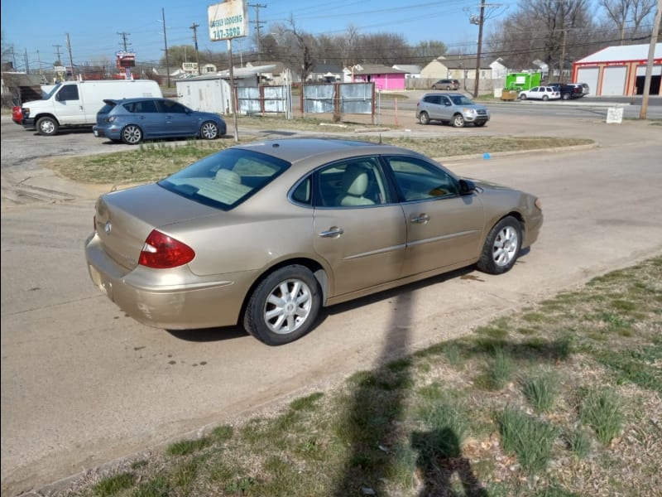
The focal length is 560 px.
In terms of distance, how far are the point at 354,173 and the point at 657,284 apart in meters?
3.36

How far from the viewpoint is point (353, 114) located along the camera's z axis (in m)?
30.1

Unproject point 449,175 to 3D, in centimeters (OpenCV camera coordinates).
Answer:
(116, -72, 545)

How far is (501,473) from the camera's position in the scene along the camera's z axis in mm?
2879

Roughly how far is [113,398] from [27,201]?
7.48 meters

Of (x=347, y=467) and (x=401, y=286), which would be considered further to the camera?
(x=401, y=286)

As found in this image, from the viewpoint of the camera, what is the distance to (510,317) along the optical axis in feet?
15.9

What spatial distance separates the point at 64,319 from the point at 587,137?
22122 millimetres

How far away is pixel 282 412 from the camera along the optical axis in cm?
337

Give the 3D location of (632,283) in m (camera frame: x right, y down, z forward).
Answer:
(3.07, 0.36, 5.66)

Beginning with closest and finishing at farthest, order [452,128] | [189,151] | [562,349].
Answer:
1. [562,349]
2. [189,151]
3. [452,128]

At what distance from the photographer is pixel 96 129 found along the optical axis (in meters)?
18.3

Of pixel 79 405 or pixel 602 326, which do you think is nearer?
pixel 79 405

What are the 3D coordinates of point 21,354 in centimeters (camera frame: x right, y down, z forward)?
(-224, 77, 402)

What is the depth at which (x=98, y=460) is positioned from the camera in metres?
2.95

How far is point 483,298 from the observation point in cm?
543

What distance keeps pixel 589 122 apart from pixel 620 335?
1160 inches

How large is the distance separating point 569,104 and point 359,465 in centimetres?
5215

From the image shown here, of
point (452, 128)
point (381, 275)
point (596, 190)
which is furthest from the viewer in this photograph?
point (452, 128)

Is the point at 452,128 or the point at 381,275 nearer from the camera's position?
the point at 381,275

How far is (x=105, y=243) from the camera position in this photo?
4.25m

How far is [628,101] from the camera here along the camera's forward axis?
52.7 meters

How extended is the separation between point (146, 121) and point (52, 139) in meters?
4.50
